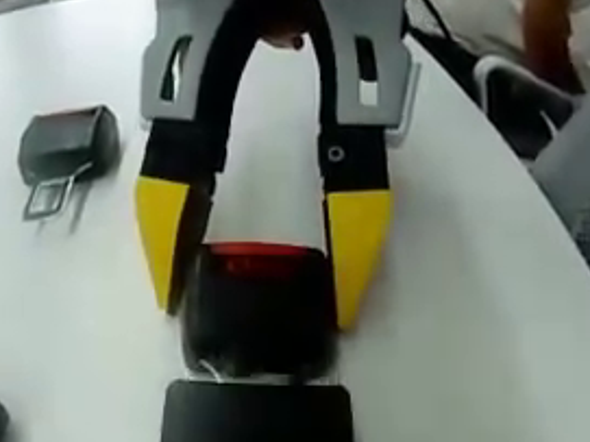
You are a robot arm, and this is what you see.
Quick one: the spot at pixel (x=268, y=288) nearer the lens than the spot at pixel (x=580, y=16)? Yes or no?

Yes.

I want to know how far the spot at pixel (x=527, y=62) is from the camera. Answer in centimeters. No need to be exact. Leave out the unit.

87

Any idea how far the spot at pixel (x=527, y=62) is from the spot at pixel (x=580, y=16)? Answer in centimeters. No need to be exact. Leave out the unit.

17

